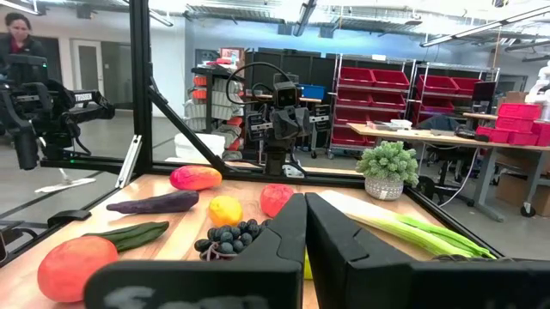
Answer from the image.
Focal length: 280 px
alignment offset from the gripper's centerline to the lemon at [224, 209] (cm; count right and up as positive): (-10.0, -20.0)
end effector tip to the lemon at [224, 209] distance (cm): 39.2
